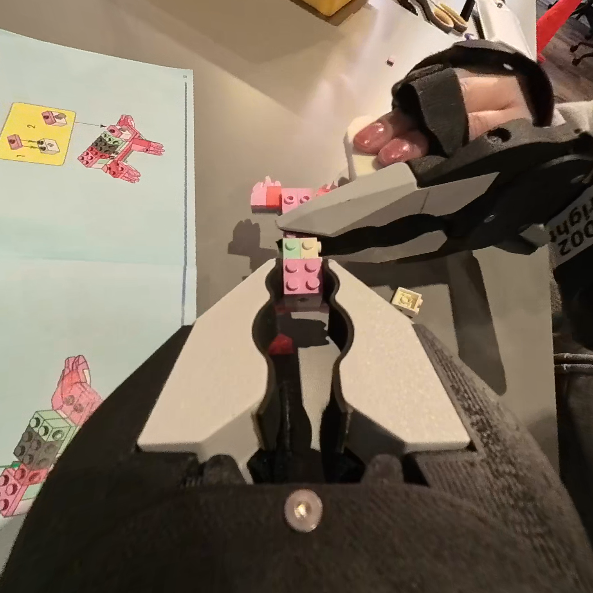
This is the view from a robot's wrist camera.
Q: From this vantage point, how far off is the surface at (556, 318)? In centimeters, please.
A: Depth: 27.7 centimeters.
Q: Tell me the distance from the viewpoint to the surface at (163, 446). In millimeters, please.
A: Maybe 64 millimeters.
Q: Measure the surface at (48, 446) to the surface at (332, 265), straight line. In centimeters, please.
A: 12.5 centimeters
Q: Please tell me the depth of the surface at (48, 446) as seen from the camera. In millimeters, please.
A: Its depth is about 120 millimeters.
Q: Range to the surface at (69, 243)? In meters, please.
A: Roughly 0.166 meters from the viewpoint.
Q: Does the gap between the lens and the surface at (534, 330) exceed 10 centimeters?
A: Yes.
